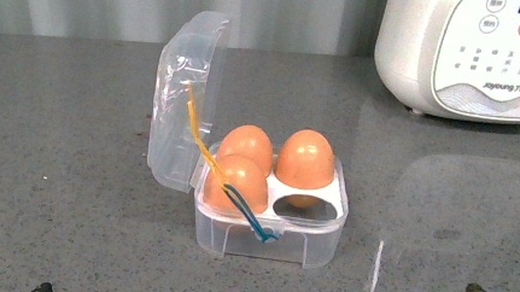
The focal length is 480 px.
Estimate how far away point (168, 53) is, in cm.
25.7
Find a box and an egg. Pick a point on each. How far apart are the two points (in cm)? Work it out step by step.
Box: pixel (309, 232), depth ≈ 29.2 cm
Egg: pixel (250, 141), depth ≈ 33.1 cm
Offset in the image plane ≈ 6.8 cm
Depth offset = 33.1 - 29.2 = 3.9 cm
Distance = √(offset in the image plane² + depth offset²) = √(6.8² + 3.9²) = 7.8 cm
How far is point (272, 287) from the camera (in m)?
0.29
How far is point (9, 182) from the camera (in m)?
0.38
